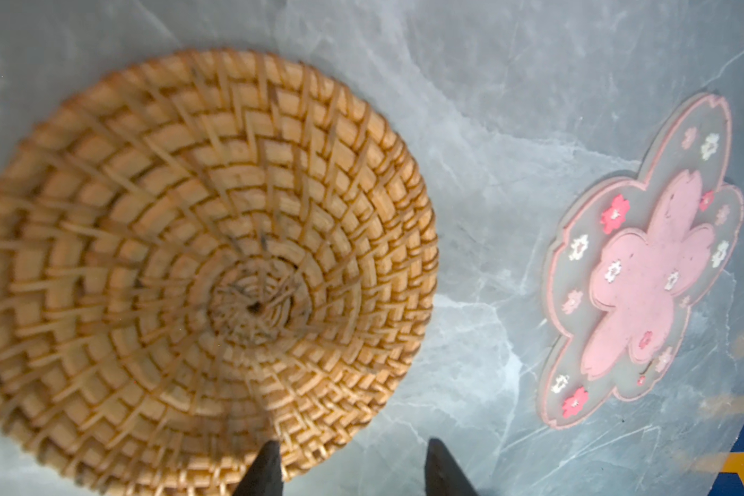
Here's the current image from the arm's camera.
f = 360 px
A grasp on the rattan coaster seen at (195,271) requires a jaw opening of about 10.7 cm.
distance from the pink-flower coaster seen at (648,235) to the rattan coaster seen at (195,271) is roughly 19.3 cm
